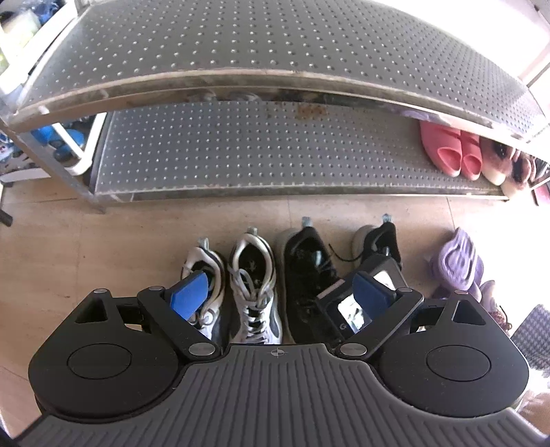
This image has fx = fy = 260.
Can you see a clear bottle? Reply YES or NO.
NO
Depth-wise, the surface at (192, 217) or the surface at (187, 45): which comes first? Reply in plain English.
The surface at (187, 45) is closer.
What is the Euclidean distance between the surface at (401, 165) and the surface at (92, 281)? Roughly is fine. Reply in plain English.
It's about 70cm.
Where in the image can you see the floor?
(102, 248)
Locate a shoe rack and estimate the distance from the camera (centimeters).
(261, 161), 47cm
